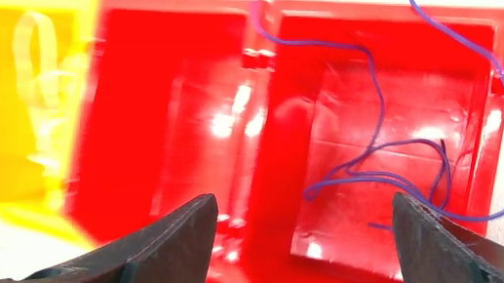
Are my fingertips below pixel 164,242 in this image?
No.

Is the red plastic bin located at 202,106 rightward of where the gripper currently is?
no

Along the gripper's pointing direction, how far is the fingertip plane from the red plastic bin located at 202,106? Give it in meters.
The approach-axis offset between the TCP and the red plastic bin located at 202,106 is 0.141 meters.

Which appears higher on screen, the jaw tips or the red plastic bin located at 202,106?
In the camera image, the red plastic bin located at 202,106 appears higher than the jaw tips.

